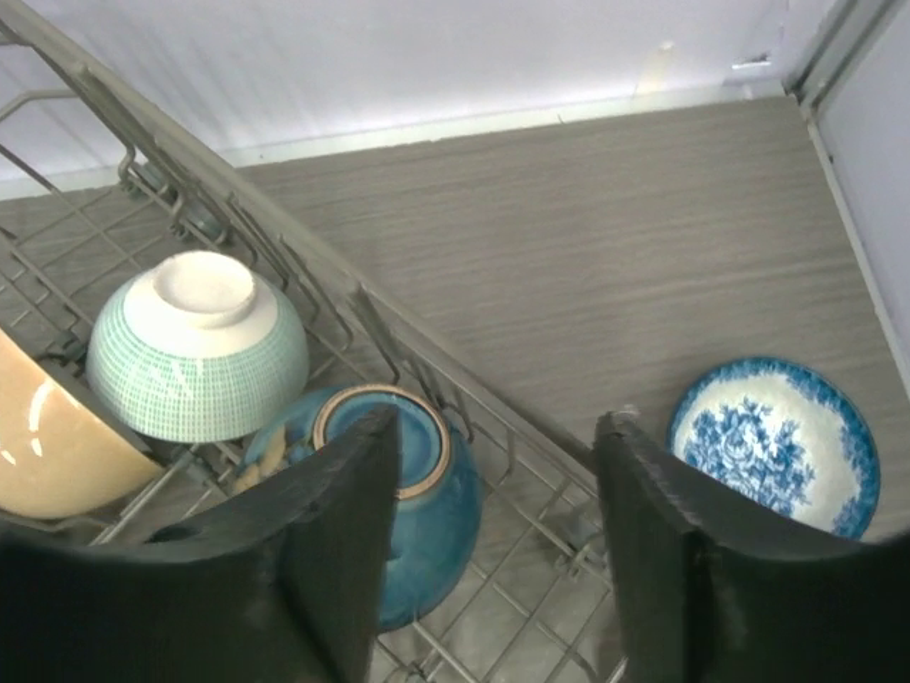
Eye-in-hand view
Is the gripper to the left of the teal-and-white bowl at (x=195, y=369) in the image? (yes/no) No
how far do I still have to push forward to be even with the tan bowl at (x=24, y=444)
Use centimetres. ~6.4 centimetres
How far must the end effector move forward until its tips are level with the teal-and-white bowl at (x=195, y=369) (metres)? ~0.101 metres
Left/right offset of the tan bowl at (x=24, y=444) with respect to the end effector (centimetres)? Left 21.9 centimetres
